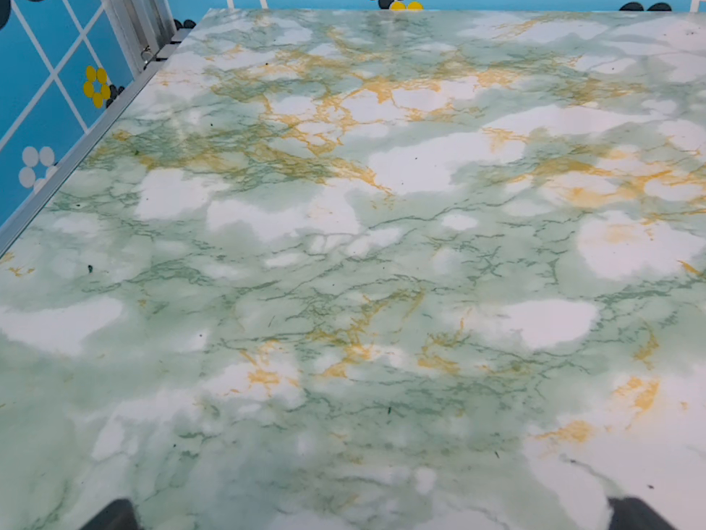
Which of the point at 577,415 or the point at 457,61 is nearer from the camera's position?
the point at 577,415

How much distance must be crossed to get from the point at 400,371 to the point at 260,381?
5.8cm

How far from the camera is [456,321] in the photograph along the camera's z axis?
0.698 feet

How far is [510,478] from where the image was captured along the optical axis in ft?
0.563

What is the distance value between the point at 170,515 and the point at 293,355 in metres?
0.070

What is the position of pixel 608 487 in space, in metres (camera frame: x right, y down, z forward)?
(0.088, 0.071, 0.167)

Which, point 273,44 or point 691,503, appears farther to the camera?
point 273,44

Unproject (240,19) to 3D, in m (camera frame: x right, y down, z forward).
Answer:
(-0.099, -0.205, 0.427)

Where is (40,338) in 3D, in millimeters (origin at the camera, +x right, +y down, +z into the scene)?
(-143, 31, 227)

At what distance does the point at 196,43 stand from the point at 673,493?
1.372ft

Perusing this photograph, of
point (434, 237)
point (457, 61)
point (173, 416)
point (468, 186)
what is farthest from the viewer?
point (457, 61)

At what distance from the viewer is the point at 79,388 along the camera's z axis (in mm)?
209

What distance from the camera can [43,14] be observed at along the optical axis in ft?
1.151

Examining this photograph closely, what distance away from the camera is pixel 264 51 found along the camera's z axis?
38.4 cm

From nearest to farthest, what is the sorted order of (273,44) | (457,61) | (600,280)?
(600,280), (457,61), (273,44)

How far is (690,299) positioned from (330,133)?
0.210 meters

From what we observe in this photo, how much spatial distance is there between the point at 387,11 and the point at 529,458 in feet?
1.187

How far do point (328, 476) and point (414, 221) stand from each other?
12.6 cm

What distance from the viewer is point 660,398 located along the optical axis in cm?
18.4

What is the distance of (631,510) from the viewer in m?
0.089

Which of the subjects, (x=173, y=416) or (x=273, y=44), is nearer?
(x=173, y=416)

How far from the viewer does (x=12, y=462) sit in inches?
7.54

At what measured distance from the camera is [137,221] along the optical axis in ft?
0.891
